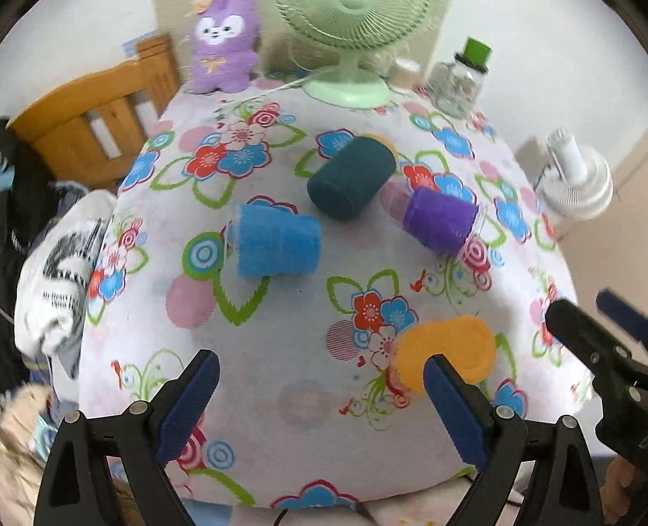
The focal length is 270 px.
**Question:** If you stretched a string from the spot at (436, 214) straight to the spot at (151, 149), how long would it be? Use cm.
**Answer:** They're about 42.3 centimetres apart.

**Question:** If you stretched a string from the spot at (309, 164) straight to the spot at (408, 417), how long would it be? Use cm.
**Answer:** They're about 31.8 centimetres apart.

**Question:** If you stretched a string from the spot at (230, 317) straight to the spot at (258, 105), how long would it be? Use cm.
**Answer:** They're about 36.7 centimetres apart.

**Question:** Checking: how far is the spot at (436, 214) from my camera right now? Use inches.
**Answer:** Somewhere near 10.0 inches.

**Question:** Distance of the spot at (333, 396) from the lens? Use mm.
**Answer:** The spot at (333, 396) sits about 216 millimetres away.

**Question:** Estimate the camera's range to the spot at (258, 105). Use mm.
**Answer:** 398 millimetres, roughly.

